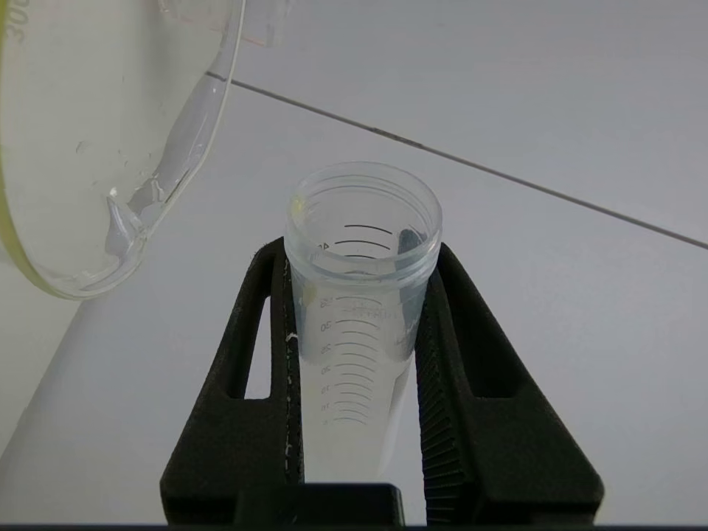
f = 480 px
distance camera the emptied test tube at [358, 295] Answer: That's 5.5in.
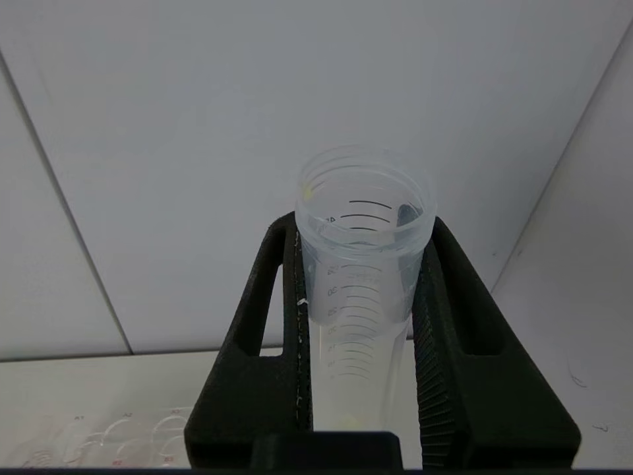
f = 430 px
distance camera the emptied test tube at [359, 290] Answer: That's 5.5in.
